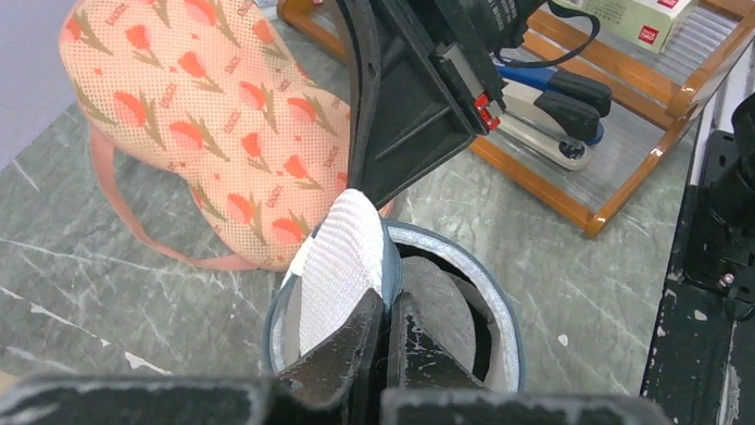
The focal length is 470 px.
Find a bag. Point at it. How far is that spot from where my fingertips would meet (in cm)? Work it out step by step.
Where the fingertips would meet: pixel (393, 300), depth ≈ 14.9 cm
Bag: pixel (201, 98), depth ≈ 39.8 cm
Ahead = object depth − fingertip depth = 39.8 − 14.9 = 24.9 cm
Right of the fingertips ≈ -17.4 cm
Down from the fingertips ≈ -14.3 cm
Straight-line distance = √(ahead² + right² + down²) = √(24.9² + (-17.4)² + (-14.3)²) = 33.6 cm
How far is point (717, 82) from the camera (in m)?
0.368
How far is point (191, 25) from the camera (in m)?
0.400
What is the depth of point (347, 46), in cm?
24.9
